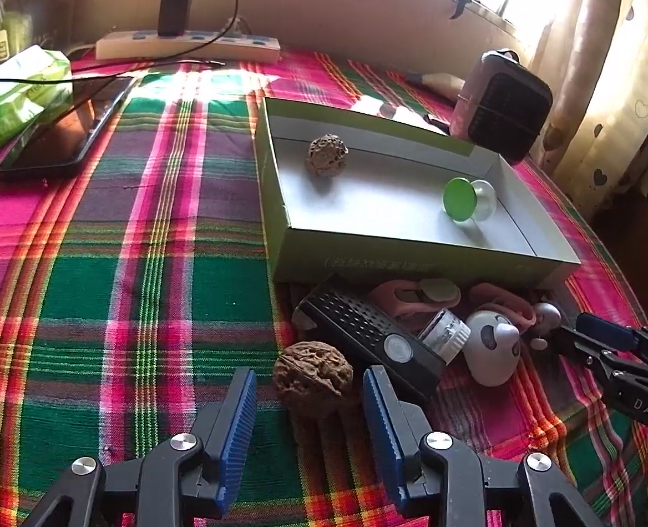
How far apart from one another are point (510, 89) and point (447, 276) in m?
0.288

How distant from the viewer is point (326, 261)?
15.5cm

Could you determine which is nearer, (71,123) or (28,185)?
(28,185)

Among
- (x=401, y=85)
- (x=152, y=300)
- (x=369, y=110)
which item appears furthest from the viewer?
(x=401, y=85)

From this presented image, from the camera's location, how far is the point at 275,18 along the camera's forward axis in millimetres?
480

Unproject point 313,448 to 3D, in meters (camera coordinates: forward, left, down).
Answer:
(0.118, 0.004, 0.071)

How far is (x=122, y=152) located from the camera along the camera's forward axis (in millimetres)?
202

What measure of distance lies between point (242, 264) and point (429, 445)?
0.124 m

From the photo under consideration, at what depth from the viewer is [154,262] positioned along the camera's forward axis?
6.01 inches

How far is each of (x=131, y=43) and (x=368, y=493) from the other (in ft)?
1.685

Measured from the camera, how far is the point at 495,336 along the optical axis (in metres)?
0.157

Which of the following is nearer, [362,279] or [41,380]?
[41,380]

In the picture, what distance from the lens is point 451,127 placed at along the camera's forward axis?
37.9cm

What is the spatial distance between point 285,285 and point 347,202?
0.084 metres

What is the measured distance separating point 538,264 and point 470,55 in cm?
60.9

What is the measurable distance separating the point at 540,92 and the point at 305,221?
347mm

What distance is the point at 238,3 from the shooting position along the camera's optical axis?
0.445 metres

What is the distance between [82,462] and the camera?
0.057m

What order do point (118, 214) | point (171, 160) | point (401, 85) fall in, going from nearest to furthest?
point (118, 214), point (171, 160), point (401, 85)

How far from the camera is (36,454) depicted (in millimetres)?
78

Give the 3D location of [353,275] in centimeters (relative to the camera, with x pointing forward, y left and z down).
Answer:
(16.5, -1.4, 0.6)

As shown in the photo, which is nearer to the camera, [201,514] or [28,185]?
[201,514]

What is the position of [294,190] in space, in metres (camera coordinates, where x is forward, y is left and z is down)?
(0.216, 0.019, -0.047)
